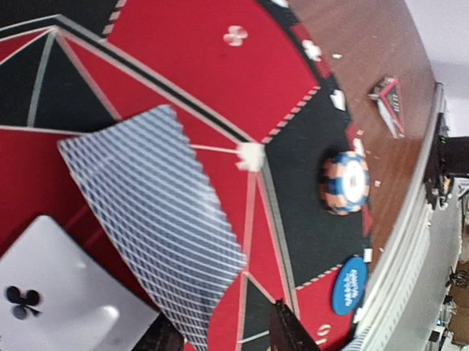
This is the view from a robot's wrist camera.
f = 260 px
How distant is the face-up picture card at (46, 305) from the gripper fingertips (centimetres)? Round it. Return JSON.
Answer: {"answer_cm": 7}
